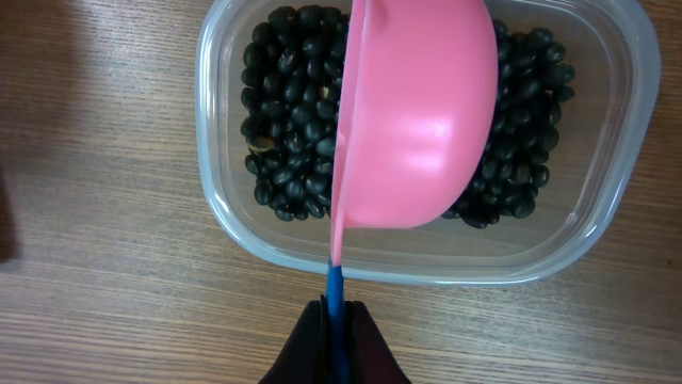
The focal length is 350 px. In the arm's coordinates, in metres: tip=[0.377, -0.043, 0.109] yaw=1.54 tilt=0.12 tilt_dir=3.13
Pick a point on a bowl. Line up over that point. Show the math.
Bowl: pixel (443, 252)
Where the gripper would land: (339, 188)
Error right in the image ≈ 0.067 m
Error up in the image ≈ -0.042 m
Image right, in the arm's axes = (cos(yaw), sin(yaw)) = (cos(1.54), sin(1.54)) = (0.031, 1.000)
Image up, in the arm's axes = (-sin(yaw), cos(yaw)) = (-1.000, 0.031)
Move = error right × image right + error up × image up = 0.067 × (0.031, 1.000) + (-0.042) × (-1.000, 0.031) = (0.044, 0.066) m
New position = tip + move = (0.377, -0.043) + (0.044, 0.066) = (0.421, 0.023) m
Distance to move = √(0.044² + 0.066²) = 0.079 m
Lined up before moving (within 0.02 m)? 0.079 ≥ 0.02, so no
